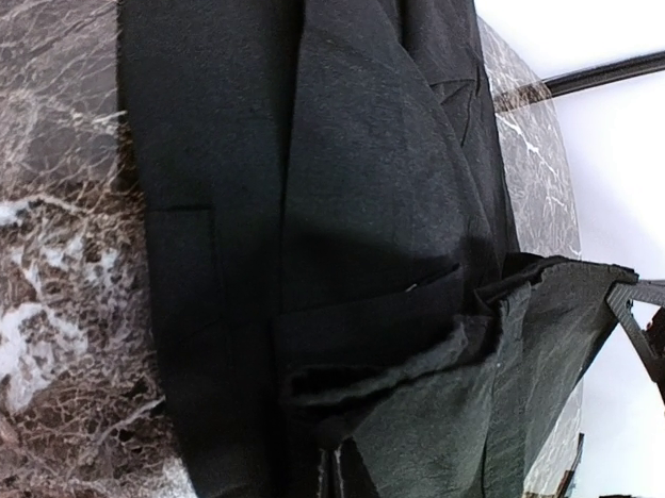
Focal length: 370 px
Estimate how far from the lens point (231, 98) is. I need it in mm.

~103 mm

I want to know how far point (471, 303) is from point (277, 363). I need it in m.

~0.105 m

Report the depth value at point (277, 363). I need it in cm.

~10.7 cm

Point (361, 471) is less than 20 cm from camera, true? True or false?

true

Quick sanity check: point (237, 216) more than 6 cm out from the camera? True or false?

true

